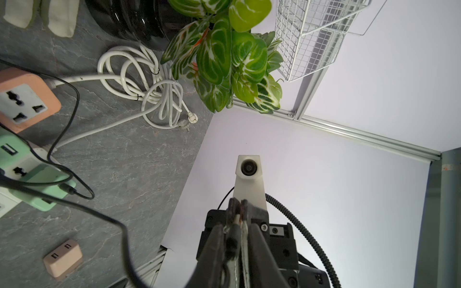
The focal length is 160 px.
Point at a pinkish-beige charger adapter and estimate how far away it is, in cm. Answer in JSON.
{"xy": [64, 258], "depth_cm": 28.3}
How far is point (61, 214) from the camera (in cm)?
28.2
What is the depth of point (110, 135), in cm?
32.5
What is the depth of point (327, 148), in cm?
72.6
